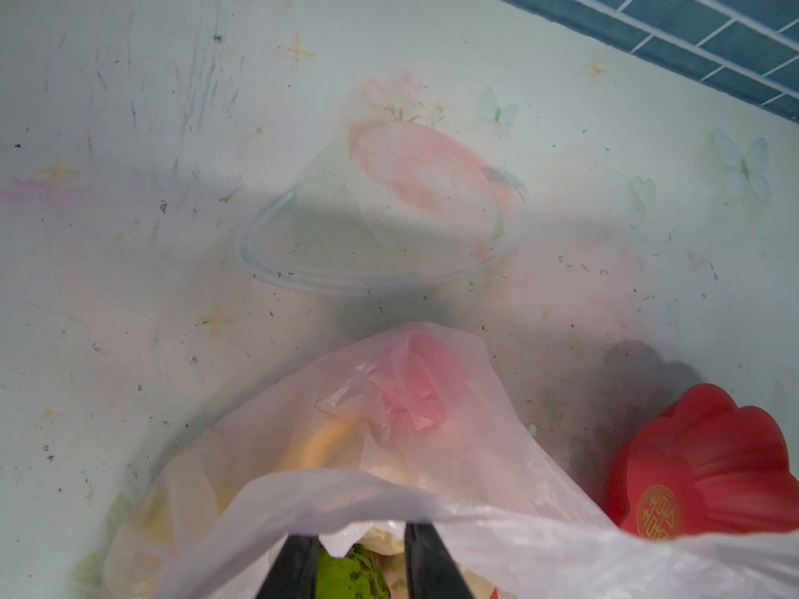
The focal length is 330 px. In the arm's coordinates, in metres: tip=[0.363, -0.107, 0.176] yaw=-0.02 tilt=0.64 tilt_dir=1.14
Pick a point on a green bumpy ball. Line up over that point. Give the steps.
Green bumpy ball: at (350, 577)
Going straight down, the gripper lands at: (355, 520)
Error right in the picture ≈ 0.031 m
Error up in the picture ≈ -0.075 m
Picture right, in the arm's axes = (cos(yaw), sin(yaw)) = (cos(-0.02), sin(-0.02)) = (1.000, -0.020)
Picture up, in the arm's axes = (-sin(yaw), cos(yaw)) = (0.020, 1.000)
Move = error right × picture right + error up × picture up = 0.031 × (1.000, -0.020) + (-0.075) × (0.020, 1.000) = (0.029, -0.076) m
New position = tip + move = (0.363, -0.107) + (0.029, -0.076) = (0.392, -0.183) m
Length of the move = √(0.029² + (-0.076)²) = 0.081 m
Already lined up (within 0.02 m)? 0.081 ≥ 0.02, so no
